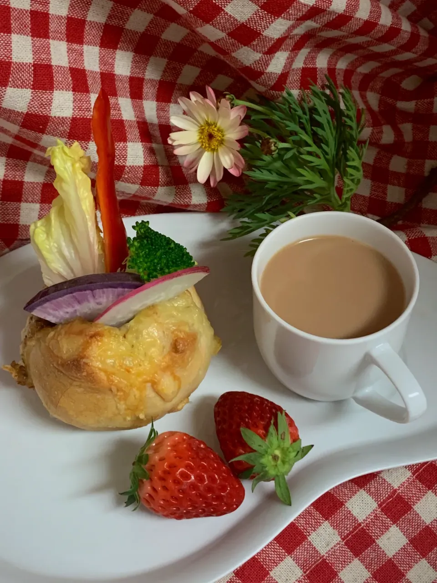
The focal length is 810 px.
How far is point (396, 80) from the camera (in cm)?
46.4
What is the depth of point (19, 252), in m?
0.43
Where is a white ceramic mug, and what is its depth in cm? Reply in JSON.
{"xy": [341, 355], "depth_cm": 35.6}
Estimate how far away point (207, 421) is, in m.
0.40
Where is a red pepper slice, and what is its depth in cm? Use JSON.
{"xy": [108, 185], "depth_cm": 36.8}
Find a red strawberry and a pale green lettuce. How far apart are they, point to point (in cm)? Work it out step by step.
Red strawberry: pixel (182, 478), depth ≈ 35.6 cm
Pale green lettuce: pixel (68, 222), depth ≈ 36.8 cm
Difference in the image plane ≈ 12.5 cm
Depth difference = 36.8 − 35.6 = 1.2 cm
Total distance = √(difference in the image plane² + depth difference²) = √(12.5² + 1.2²) = 12.6 cm
